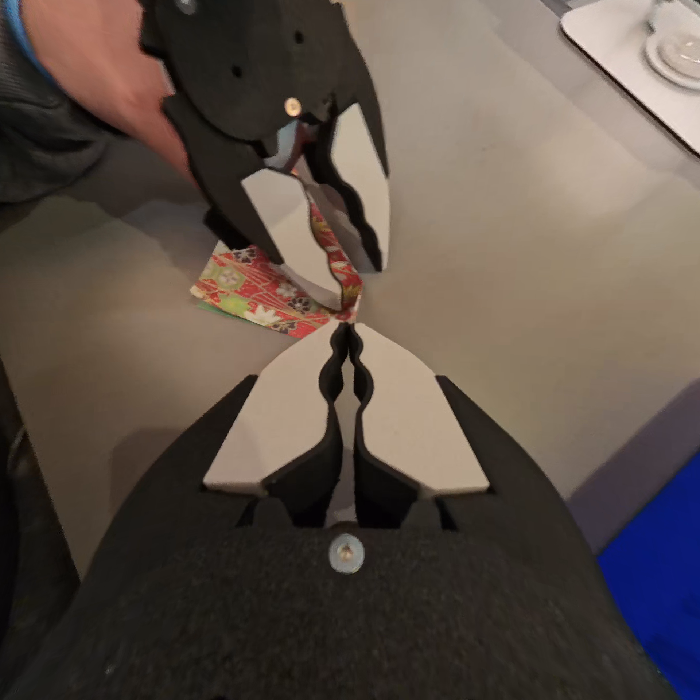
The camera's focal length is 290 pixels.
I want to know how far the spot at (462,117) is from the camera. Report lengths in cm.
26.3 centimeters
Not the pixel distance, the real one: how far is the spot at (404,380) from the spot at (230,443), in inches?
2.1 inches
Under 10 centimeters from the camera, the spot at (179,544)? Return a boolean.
True
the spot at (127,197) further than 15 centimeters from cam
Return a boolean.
True
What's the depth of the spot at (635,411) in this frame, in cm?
19.6 centimeters
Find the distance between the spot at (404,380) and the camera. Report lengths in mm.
93 millimeters
